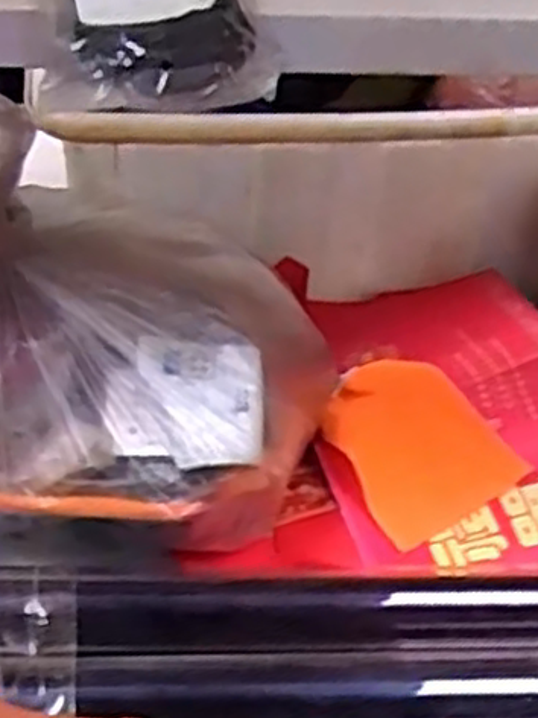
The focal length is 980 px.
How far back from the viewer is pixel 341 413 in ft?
2.78

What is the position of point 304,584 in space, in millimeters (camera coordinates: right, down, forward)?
(24, 153, 656)

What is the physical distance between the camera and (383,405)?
0.84 m

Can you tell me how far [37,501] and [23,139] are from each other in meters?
0.26

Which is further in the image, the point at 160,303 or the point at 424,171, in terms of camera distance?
the point at 424,171

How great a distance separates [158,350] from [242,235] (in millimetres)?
278

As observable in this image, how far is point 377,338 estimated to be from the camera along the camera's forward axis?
37.30 inches

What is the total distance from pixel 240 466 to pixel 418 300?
0.38m

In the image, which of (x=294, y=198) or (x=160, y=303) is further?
(x=294, y=198)

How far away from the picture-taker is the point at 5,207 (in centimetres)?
71.3

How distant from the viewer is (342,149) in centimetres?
87.5

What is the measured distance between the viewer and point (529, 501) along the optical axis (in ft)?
2.60

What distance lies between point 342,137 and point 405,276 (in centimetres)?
18.6

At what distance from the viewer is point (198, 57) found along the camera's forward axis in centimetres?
43.1

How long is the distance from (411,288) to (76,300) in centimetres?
42.2

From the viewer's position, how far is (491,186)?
92.7 cm

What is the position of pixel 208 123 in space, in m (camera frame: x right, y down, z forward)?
(-0.051, -0.196, 0.830)

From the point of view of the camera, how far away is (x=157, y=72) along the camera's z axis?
0.42m

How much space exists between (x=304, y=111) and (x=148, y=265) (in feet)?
0.76

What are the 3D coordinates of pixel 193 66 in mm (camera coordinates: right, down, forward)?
(-33, -126, 430)
